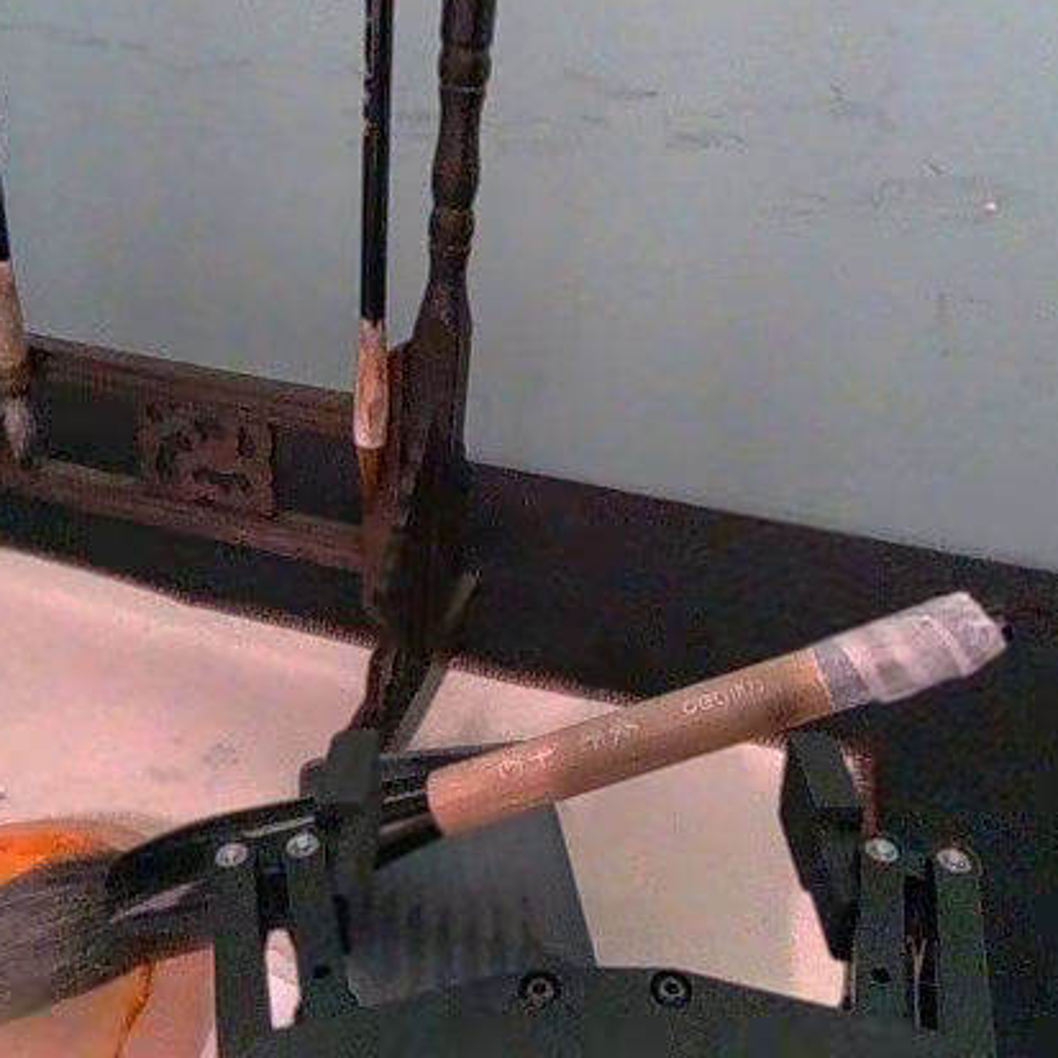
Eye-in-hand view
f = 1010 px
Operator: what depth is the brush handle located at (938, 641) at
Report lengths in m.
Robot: Roughly 0.184m.
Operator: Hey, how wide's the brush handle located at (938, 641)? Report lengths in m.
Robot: Roughly 0.013m.
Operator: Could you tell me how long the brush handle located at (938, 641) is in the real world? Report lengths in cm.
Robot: Roughly 11.3cm.
